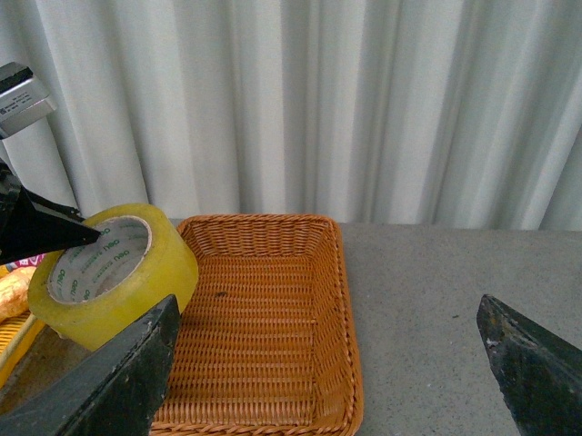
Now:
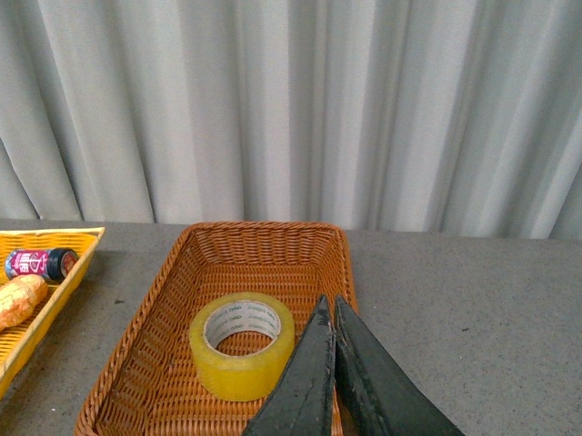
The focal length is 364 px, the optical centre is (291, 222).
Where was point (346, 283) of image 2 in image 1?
[339, 272]
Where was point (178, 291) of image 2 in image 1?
hidden
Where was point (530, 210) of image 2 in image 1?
[520, 202]
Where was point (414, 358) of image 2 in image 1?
[405, 343]
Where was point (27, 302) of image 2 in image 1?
[27, 293]
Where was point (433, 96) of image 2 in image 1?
[423, 91]
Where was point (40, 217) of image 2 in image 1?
hidden
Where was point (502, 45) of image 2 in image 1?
[490, 40]
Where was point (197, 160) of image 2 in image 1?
[193, 155]
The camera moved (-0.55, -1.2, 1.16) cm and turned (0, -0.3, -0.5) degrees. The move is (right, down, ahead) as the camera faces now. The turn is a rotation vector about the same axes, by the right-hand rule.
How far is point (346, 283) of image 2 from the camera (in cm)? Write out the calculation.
Match in image 1: (339, 272)
Lens distortion: small
Corrected for the turn = (339, 272) rotated by (0, 0.3, 0.5) degrees = (341, 272)
Shift in y = 272 − 283 = -11 px
Pixels from centre = 272 − 222 = 50 px
Depth = (focal length × move down − pixels from centre × move ahead) / shift = (364 × (-1.2) − 50 × 1.16) / (-11) = (-436.8 − 58) / (-11) = -494.8 / (-11) = 45.0 cm
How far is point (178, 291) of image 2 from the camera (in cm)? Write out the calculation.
Match in image 1: hidden, so can't triangulate
Estimated depth ≈ 47.5 cm
